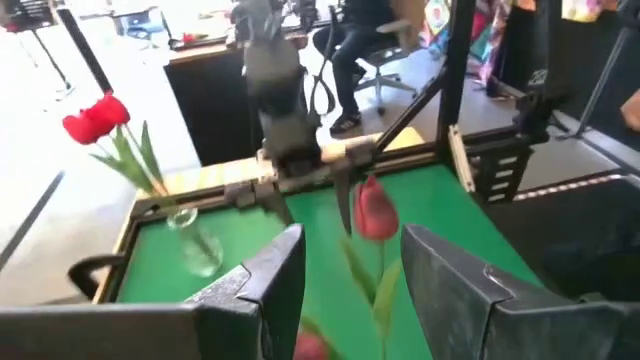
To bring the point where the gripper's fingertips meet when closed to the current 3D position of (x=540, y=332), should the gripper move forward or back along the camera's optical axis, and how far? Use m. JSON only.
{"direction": "back", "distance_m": 0.063}

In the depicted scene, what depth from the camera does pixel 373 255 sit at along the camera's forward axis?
599 millimetres

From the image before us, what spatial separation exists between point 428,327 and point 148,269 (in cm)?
67.5

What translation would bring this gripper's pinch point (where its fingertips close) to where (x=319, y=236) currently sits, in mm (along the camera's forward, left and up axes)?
(543, 18, -88)

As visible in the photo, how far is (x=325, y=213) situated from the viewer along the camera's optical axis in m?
0.699

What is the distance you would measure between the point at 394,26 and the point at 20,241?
9.689 feet

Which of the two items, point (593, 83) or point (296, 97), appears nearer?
point (296, 97)

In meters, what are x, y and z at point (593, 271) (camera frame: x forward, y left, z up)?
(0.728, -0.614, -0.201)

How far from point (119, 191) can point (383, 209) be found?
2519 mm

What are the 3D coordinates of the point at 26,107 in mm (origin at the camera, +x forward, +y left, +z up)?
(3521, 3260, 831)

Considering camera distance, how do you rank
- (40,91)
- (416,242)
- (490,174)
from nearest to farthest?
(416,242) → (490,174) → (40,91)

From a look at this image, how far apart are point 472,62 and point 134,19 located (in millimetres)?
3537

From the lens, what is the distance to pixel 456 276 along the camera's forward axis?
68 mm

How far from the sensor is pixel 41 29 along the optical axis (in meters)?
3.381

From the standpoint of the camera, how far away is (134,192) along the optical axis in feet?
7.373

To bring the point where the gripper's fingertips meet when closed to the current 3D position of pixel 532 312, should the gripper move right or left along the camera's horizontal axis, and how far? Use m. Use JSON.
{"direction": "right", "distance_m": 0.022}

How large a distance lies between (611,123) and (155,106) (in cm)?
379.1

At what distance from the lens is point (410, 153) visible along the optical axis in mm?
812

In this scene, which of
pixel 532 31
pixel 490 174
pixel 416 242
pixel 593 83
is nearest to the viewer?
pixel 416 242

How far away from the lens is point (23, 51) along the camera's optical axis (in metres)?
3.590

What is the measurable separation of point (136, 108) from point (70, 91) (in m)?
1.146

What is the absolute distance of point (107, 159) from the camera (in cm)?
45.8

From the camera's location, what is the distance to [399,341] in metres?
0.478

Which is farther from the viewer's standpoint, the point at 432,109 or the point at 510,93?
the point at 510,93

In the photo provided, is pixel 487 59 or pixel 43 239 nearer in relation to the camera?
pixel 43 239

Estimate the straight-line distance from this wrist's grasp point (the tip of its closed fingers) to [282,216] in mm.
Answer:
264

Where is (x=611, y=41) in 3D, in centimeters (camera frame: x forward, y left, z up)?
(190.8, -171.2, 84.2)
